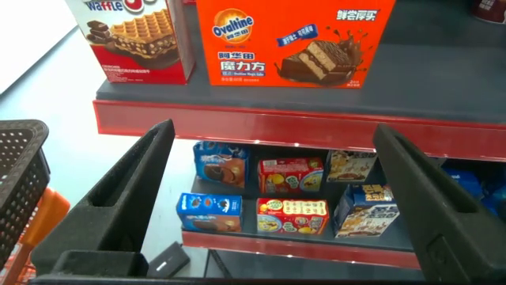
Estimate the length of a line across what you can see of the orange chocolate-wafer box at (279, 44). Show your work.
Actual size ~ 17.2 cm
Endpoints: (203, 44), (378, 44)
Size in the image = 378 - 203 = 175 px
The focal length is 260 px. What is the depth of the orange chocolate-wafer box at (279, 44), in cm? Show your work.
Depth = focal length * actual size / size in the image = 260 * 17.2 / 175 = 25.6 cm
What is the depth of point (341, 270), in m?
0.969
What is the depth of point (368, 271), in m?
0.957
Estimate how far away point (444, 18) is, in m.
0.404
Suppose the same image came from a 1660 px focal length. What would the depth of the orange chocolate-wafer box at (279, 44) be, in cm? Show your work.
Depth = focal length * actual size / size in the image = 1660 * 17.2 / 175 = 163.2 cm
